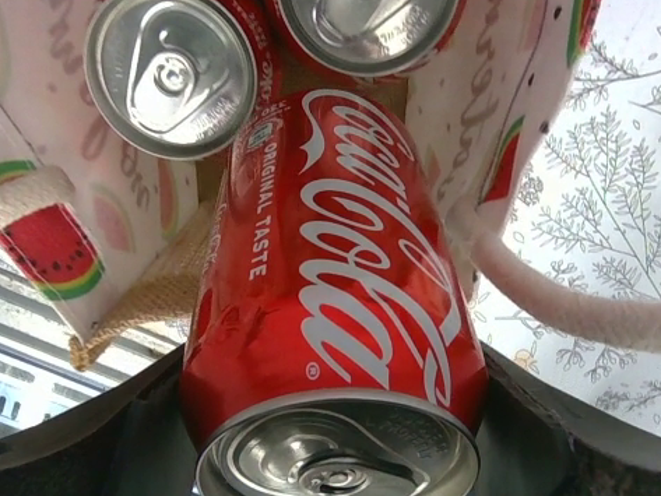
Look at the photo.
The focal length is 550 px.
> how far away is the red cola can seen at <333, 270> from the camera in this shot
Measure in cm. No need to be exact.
Close to 10 centimetres.
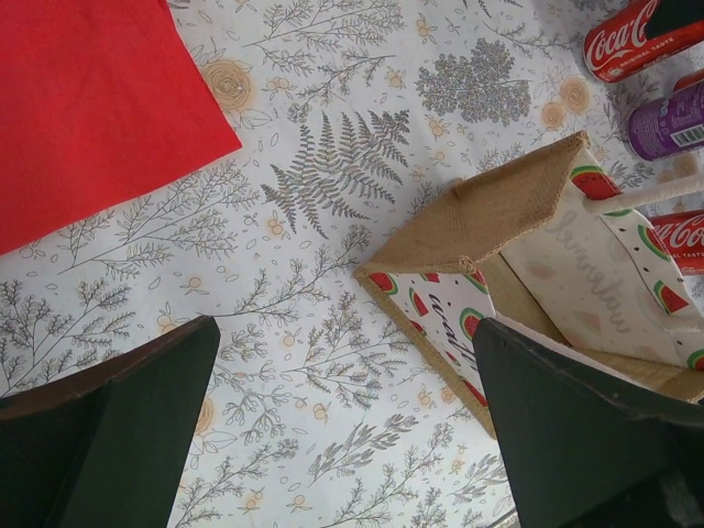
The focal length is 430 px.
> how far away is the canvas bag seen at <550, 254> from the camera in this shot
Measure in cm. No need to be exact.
Close to 38 centimetres.
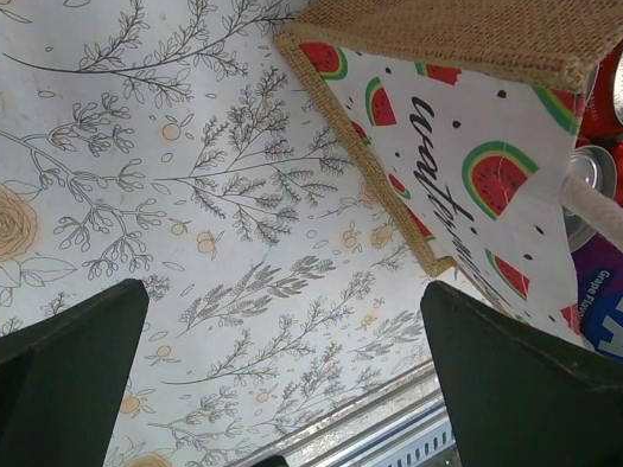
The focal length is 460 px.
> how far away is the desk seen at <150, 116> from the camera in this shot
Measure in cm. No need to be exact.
Close to 23 centimetres.
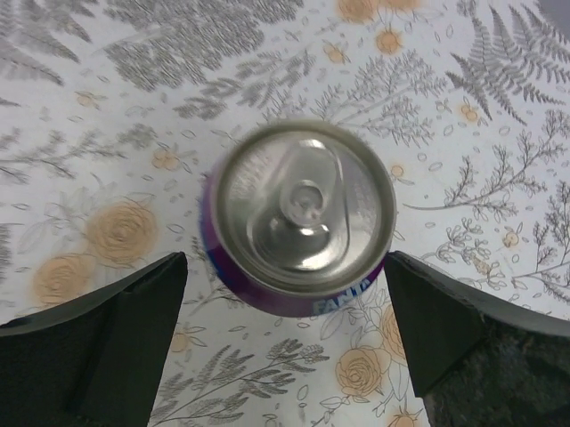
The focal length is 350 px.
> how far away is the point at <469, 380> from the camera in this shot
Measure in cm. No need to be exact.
Close to 8 centimetres.
